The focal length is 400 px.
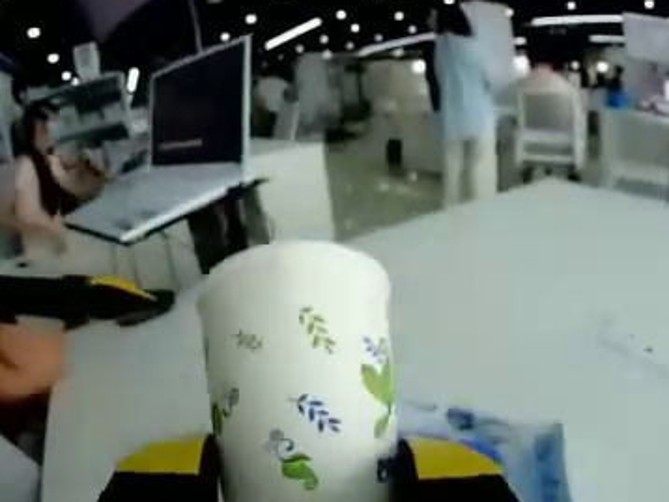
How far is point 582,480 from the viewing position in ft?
0.702

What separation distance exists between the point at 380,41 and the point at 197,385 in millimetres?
5526

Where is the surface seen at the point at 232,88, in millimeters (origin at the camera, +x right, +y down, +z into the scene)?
(-168, -278, 619)

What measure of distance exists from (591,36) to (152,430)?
6.001 metres

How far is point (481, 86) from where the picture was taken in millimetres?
2291

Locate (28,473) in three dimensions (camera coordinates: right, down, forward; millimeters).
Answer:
(-278, 204, 241)

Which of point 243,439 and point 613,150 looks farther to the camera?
point 613,150

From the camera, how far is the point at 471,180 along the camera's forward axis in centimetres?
261.1

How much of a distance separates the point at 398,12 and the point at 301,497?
228.44 inches

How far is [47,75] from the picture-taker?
12.181 feet

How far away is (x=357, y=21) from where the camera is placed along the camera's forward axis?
484.1 cm

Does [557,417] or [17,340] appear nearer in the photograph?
[557,417]

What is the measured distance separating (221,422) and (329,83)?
18.413ft

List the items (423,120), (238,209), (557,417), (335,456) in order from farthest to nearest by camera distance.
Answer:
(423,120) > (238,209) > (557,417) > (335,456)

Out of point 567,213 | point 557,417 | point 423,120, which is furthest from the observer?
point 423,120

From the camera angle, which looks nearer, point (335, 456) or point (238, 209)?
point (335, 456)

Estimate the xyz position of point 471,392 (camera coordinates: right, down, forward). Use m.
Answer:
(0.126, 0.126, 0.328)

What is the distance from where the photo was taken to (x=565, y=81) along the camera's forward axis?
7.258 feet

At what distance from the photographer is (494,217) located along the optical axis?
0.737m

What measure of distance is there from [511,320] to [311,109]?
5295mm

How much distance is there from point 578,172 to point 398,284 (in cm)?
248.5

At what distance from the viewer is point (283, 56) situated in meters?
5.010

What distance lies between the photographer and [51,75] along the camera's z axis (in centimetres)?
372.8
